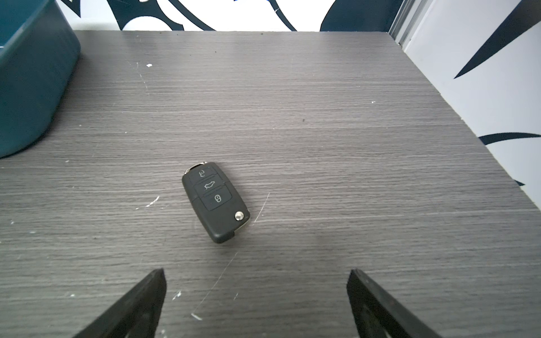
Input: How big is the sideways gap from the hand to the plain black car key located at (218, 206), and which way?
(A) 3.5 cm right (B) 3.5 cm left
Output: B
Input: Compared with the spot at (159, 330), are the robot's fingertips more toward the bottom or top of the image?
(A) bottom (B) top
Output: B
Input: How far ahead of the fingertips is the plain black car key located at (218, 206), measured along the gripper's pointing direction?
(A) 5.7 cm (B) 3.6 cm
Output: A
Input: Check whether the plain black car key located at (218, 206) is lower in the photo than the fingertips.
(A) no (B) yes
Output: A
